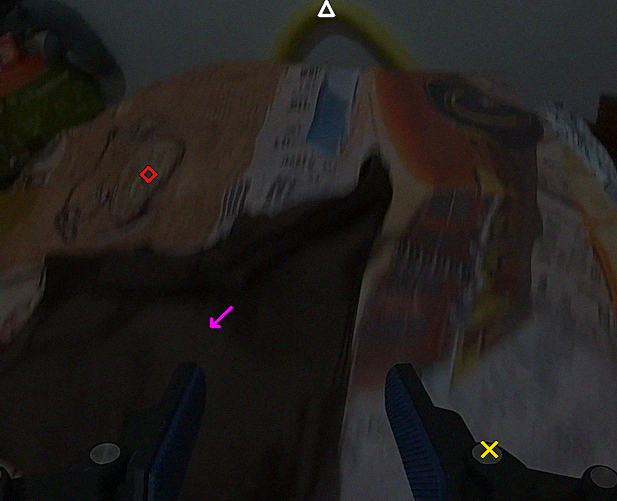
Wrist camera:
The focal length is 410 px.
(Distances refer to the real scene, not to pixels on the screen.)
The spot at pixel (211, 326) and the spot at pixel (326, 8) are 116.1cm apart.
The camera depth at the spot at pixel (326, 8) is 110.2cm.
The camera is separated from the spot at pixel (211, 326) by 25.1cm.
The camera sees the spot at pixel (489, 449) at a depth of 7.3cm.
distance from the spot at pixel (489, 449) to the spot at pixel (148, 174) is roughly 51.7cm
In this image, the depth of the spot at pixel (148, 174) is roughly 50.6cm.
